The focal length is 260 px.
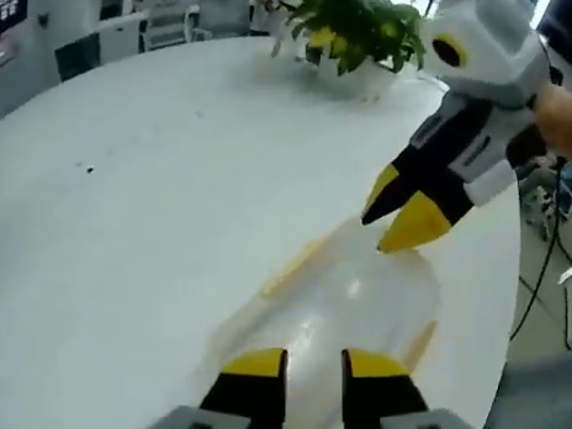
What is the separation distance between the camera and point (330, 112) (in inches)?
20.12

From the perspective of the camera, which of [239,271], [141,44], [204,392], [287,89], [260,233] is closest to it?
[204,392]

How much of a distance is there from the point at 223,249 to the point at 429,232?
0.629 feet

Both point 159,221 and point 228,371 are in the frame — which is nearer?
point 228,371

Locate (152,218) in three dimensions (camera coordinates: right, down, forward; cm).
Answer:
(-15.0, 0.3, 26.4)

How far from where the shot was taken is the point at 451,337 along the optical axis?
0.22m

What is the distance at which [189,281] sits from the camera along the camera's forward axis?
8.92 inches

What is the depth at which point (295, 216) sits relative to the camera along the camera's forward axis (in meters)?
0.30

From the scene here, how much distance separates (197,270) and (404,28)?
1.905 ft

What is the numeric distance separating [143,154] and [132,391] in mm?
301

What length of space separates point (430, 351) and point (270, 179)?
0.924 feet

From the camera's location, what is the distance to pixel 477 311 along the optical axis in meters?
0.25

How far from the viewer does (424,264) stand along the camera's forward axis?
288 mm

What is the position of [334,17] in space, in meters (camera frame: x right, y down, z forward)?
(0.090, -0.428, 0.437)

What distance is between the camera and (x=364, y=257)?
11.05 inches

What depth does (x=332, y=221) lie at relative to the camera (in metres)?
0.31

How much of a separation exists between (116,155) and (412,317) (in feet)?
1.45

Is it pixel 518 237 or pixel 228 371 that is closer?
pixel 228 371

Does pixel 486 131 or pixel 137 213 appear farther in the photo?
pixel 137 213

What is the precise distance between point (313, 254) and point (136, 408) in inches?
9.15

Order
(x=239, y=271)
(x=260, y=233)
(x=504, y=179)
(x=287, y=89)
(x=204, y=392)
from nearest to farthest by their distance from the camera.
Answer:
(x=504, y=179), (x=204, y=392), (x=239, y=271), (x=260, y=233), (x=287, y=89)

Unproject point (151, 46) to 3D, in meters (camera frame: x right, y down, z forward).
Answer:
(-1.481, -1.781, 2.054)

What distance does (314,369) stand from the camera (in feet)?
0.63
